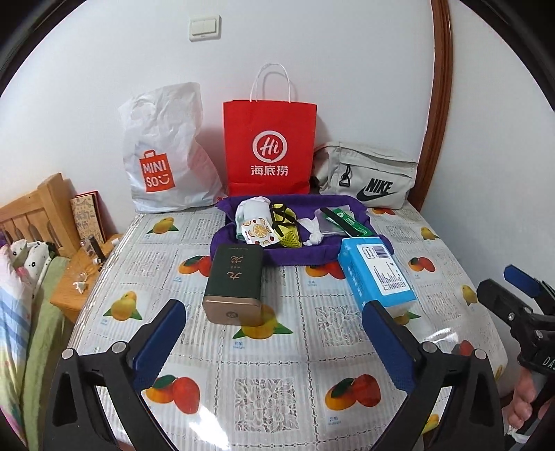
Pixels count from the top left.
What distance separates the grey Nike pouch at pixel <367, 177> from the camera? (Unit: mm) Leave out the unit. 541
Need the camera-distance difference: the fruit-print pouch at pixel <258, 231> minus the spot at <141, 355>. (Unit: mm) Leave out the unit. 338
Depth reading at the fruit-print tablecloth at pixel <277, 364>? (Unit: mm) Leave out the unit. 259
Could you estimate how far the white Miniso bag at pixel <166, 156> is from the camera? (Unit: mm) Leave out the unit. 401
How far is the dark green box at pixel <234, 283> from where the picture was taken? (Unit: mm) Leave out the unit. 291
